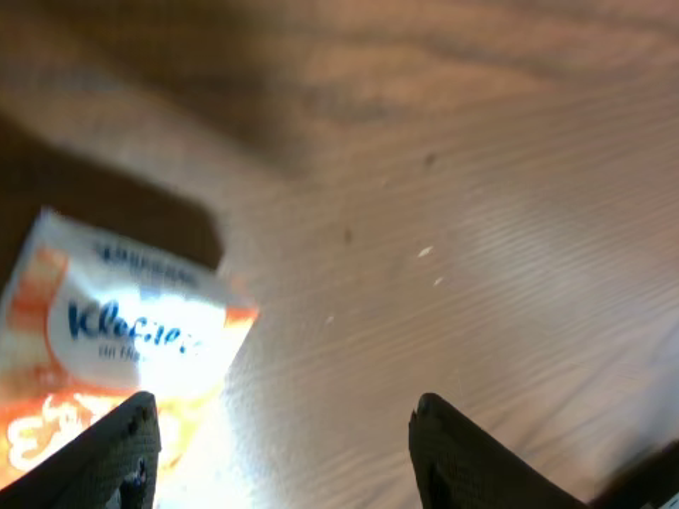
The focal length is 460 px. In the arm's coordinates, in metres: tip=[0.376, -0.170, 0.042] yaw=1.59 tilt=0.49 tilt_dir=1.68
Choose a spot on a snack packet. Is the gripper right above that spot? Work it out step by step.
Snack packet: pixel (118, 320)
Where the gripper would land: (227, 349)
Gap right in the image ≈ -0.025 m
Gap up in the image ≈ 0.014 m
Image right, in the arm's axes = (cos(yaw), sin(yaw)) = (cos(1.59), sin(1.59)) = (-0.019, 1.000)
Image up, in the arm's axes = (-sin(yaw), cos(yaw)) = (-1.000, -0.019)
Move = gap right × image right + gap up × image up = -0.025 × (-0.019, 1.000) + 0.014 × (-1.000, -0.019) = (-0.014, -0.025) m
New position = tip + move = (0.376, -0.170) + (-0.014, -0.025) = (0.362, -0.195) m
Length of the move = √((-0.014)² + (-0.025)²) = 0.029 m
Lined up (within 0.02 m)? 0.029 ≥ 0.02, so no
